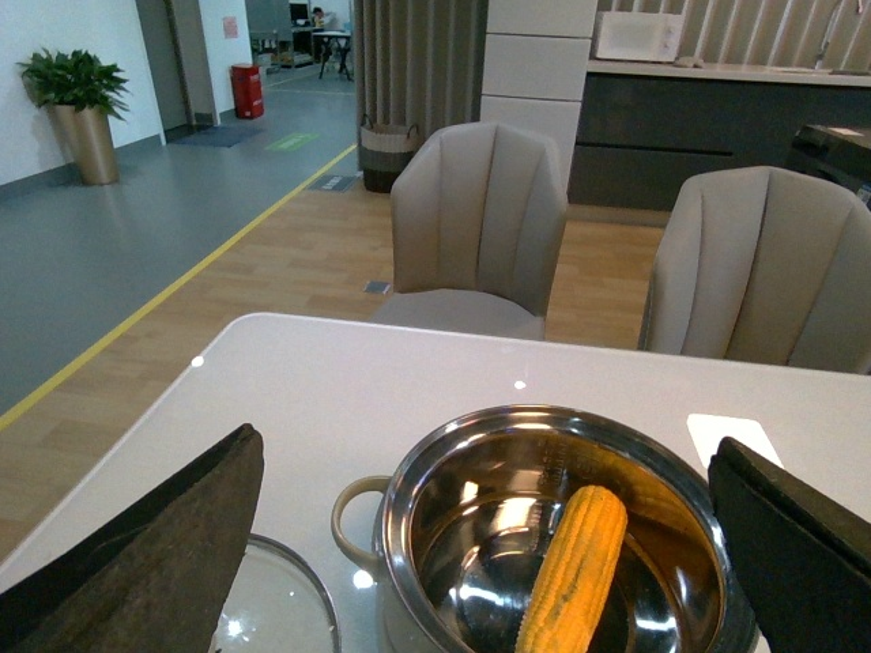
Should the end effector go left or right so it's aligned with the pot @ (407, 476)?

Left.

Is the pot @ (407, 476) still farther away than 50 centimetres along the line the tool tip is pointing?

No.

